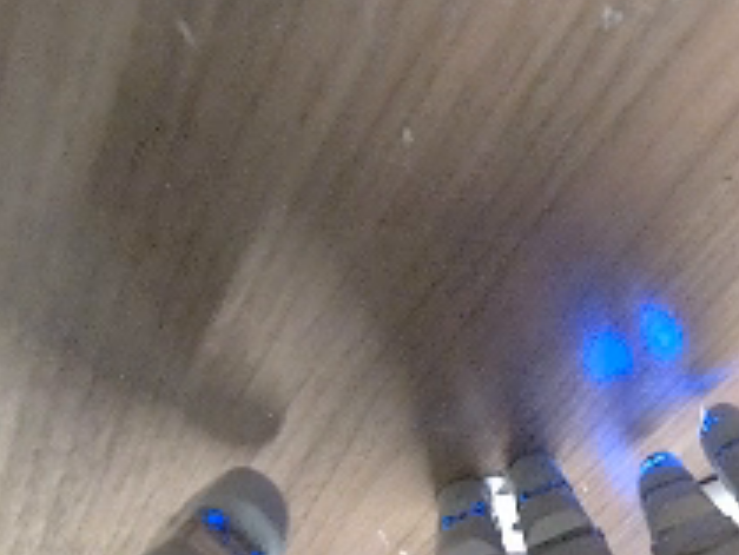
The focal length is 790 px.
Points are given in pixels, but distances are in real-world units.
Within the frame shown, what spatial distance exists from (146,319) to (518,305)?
68 mm

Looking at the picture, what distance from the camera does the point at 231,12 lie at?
10.9 centimetres

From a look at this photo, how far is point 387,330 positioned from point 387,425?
1.29 inches

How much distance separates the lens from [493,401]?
7.29 inches

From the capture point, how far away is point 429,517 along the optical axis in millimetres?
222

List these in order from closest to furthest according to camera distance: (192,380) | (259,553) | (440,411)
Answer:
(259,553) < (192,380) < (440,411)

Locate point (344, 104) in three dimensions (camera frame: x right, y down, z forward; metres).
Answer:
(-0.002, -0.022, 0.121)

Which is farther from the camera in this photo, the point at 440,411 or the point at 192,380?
the point at 440,411

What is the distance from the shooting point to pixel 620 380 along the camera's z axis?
7.43 inches

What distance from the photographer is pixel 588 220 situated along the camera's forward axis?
5.72 inches

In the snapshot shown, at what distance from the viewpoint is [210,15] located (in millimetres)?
109

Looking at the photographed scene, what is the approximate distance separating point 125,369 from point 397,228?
5.4cm

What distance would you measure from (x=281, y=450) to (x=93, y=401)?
0.132 ft

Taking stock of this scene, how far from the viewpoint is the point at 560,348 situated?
174mm

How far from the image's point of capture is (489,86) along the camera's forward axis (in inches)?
4.80

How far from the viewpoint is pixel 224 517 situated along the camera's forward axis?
12.5 cm

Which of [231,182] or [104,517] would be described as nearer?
[231,182]

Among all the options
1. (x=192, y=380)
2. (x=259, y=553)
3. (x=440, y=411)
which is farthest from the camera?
(x=440, y=411)

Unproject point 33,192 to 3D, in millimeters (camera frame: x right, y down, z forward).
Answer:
(-43, -10, 125)

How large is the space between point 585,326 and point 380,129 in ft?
0.23

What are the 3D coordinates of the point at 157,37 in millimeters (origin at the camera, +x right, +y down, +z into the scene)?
(-24, -26, 111)

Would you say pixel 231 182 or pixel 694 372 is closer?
pixel 231 182
